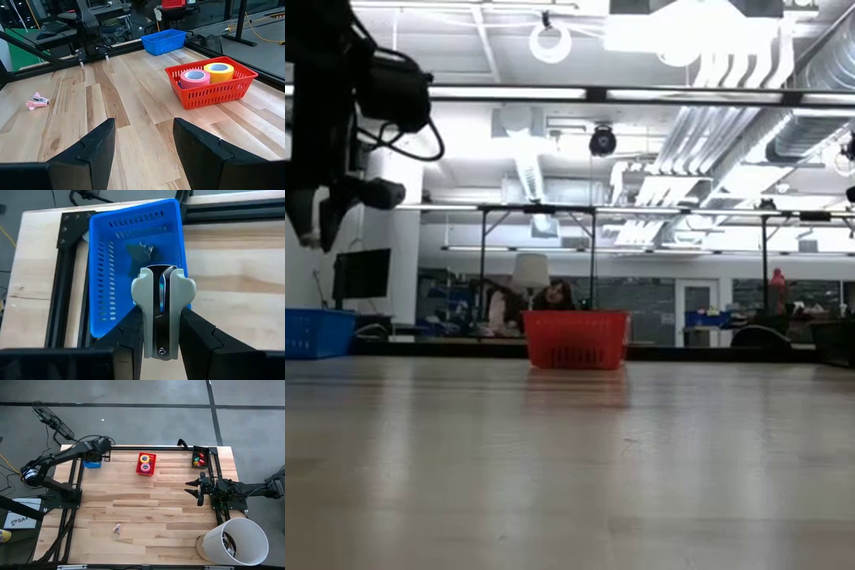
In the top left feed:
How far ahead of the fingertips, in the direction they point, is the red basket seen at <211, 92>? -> 22.0 cm
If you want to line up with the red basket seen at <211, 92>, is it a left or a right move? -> Right
